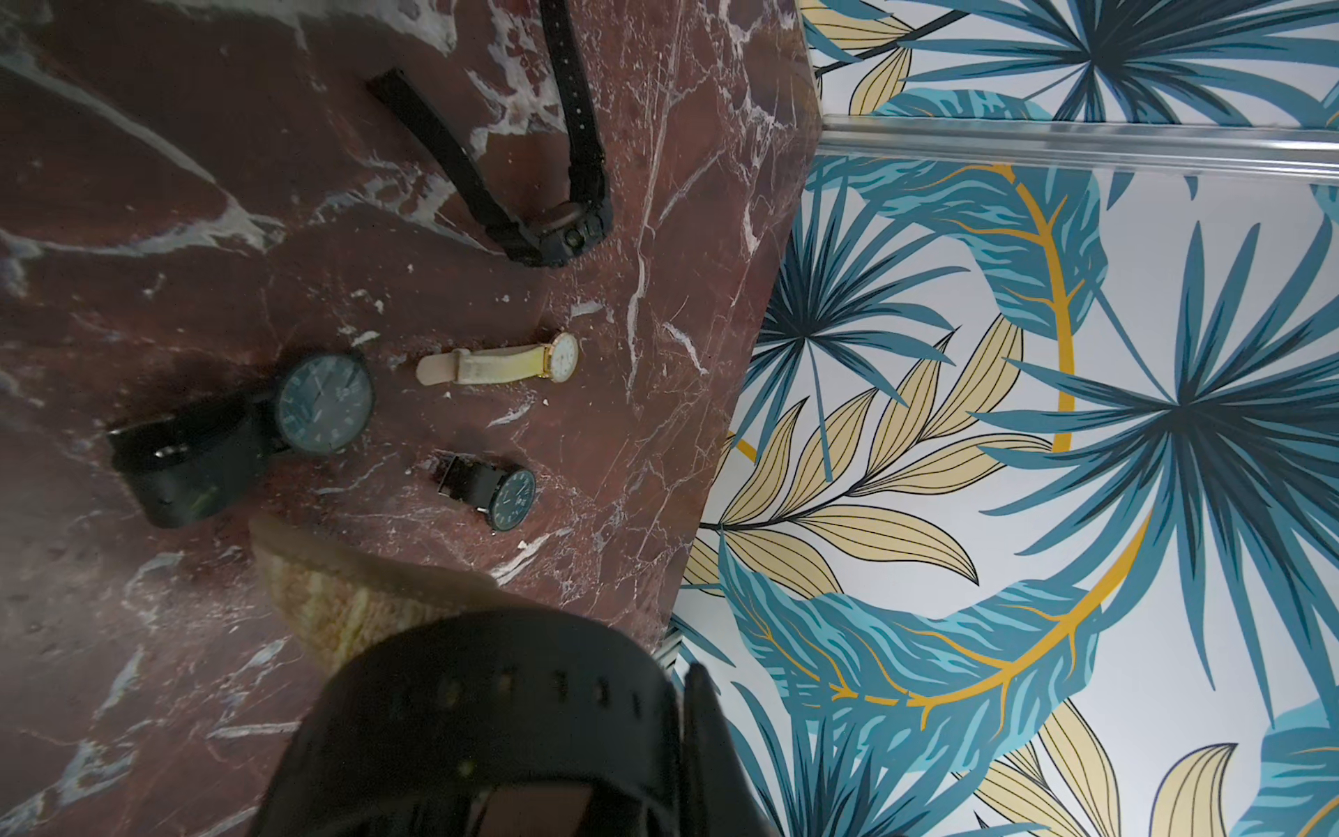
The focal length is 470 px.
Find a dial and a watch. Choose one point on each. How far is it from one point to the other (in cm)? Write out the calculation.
Dial: at (323, 402), depth ≈ 18.8 cm
Watch: at (509, 364), depth ≈ 26.1 cm
Gap across the image ≈ 5.5 cm
Depth gap = 26.1 - 18.8 = 7.3 cm
Straight-line distance = sqrt(gap across the image^2 + depth gap^2) = sqrt(5.5^2 + 7.3^2) = 9.1 cm
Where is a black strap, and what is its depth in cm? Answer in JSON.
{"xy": [546, 242], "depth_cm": 22.7}
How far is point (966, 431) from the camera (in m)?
0.586
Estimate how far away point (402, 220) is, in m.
0.206
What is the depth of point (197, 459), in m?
0.144
